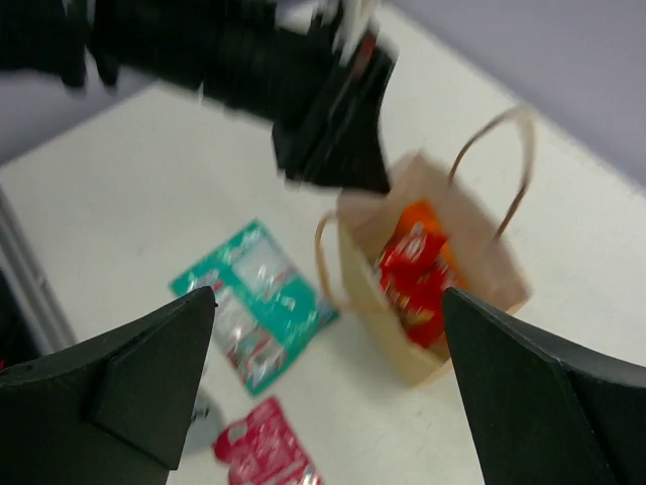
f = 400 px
Looking at this frame, how far are the fingertips from the packet near 263,452, in centimetres? Answer: ~33.9 cm
Looking at this frame, how far are the fingertips from the paper bag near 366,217, in centimetres? Answer: ~20.3 cm
Looking at this frame, how far are the fingertips from the teal-white snack, in centimetres? Answer: ~35.1 cm
